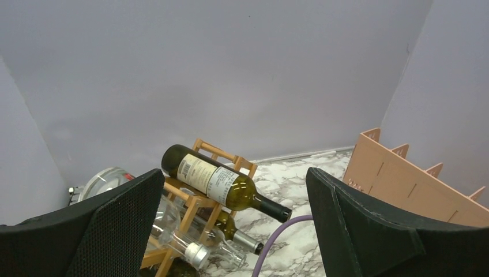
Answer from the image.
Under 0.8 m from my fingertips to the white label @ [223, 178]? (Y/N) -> Y.
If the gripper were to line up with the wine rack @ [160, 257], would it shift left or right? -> Left, that's it.
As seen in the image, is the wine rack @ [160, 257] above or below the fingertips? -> In the image, the wine rack @ [160, 257] is below the fingertips.
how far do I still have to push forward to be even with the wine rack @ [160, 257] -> Looks like 4.2 cm.
